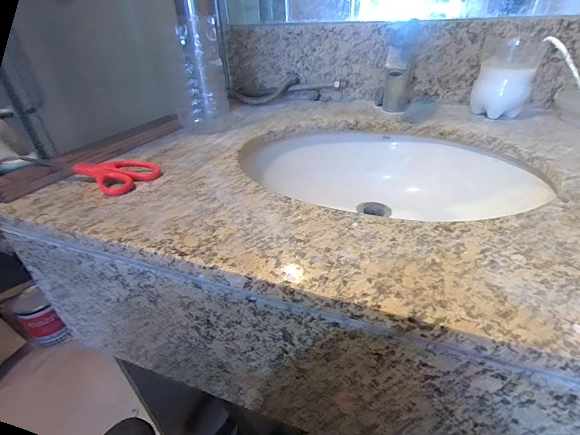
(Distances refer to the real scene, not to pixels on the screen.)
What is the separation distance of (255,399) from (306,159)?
1.333 feet

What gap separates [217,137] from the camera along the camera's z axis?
1.827 ft

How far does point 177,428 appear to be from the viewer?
84.3 cm

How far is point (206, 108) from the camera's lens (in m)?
0.610

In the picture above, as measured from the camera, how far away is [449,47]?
0.616 metres

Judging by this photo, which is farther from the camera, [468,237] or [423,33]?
[423,33]

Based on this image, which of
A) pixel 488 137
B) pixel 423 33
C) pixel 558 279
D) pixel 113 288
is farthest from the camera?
pixel 423 33

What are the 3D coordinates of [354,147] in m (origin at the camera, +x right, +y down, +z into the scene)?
(0.126, -0.137, 0.614)

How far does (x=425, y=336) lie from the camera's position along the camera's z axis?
22.8 centimetres

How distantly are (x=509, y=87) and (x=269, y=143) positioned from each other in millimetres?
436

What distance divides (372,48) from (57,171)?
2.044ft

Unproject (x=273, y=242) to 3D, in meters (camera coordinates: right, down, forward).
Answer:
(-0.016, 0.024, 0.299)

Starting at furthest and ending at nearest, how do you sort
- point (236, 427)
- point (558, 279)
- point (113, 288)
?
point (236, 427) → point (113, 288) → point (558, 279)

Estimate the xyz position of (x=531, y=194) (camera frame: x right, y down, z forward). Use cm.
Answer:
(37.1, -3.6, 48.2)

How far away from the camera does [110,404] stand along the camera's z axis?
1.142m

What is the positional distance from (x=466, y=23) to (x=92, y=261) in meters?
0.734

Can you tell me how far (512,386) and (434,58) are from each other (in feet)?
2.028

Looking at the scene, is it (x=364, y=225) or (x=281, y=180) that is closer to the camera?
(x=364, y=225)

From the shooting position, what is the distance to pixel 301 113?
658mm

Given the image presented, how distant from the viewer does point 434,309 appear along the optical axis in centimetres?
22.8

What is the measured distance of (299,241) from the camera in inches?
11.85

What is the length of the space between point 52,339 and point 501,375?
5.099 ft

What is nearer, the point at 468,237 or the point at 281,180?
the point at 468,237
